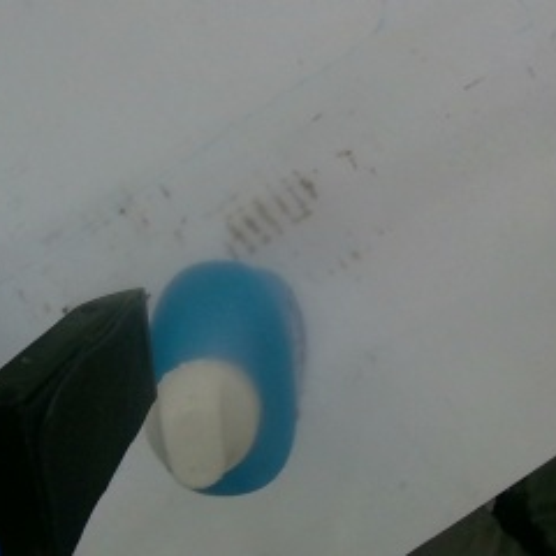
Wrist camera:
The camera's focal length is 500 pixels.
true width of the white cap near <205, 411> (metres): 0.033
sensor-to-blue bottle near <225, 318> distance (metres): 0.168
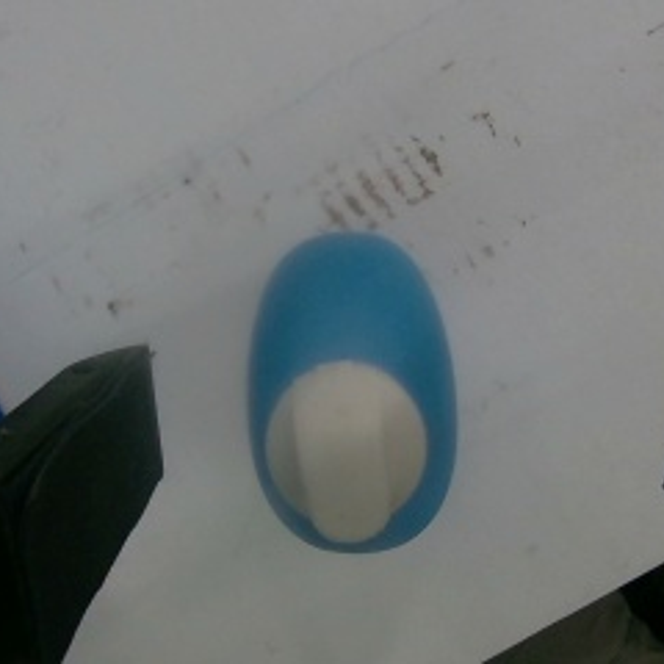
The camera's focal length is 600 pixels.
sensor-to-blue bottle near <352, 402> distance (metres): 0.119
